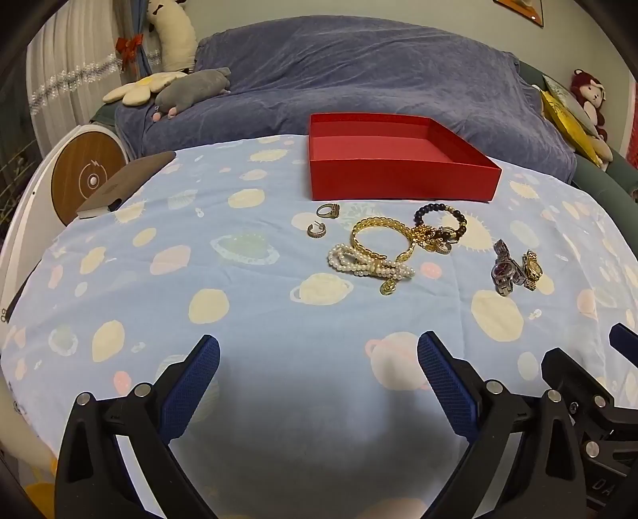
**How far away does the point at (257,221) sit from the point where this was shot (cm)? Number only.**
24.6

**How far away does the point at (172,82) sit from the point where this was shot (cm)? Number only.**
77.1

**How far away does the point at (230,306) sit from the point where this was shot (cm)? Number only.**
17.5

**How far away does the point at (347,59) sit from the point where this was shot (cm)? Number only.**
88.2

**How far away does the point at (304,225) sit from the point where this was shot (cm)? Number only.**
23.7

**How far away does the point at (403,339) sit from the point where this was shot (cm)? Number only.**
15.4

